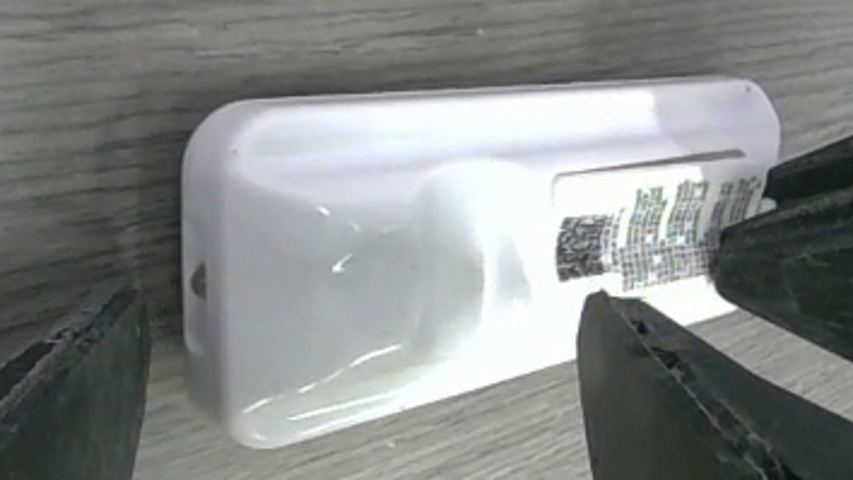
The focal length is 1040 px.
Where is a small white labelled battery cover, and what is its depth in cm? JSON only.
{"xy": [415, 225], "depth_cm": 15.4}
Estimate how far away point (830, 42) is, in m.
0.248
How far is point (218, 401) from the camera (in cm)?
14.4
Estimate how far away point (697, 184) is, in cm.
18.6
